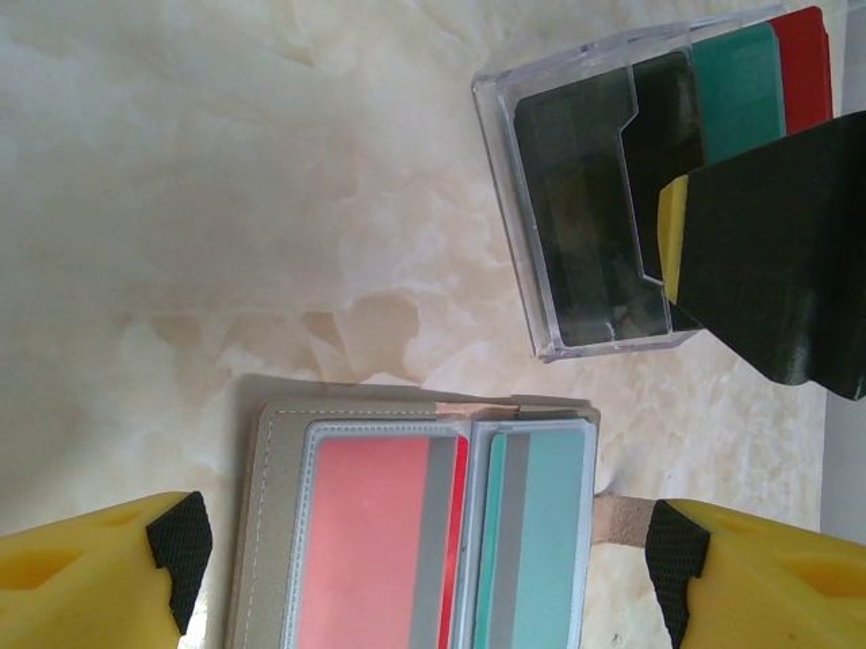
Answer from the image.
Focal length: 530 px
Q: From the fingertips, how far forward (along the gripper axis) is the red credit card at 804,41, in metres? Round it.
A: Looks like 0.14 m.
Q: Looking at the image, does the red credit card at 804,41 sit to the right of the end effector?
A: yep
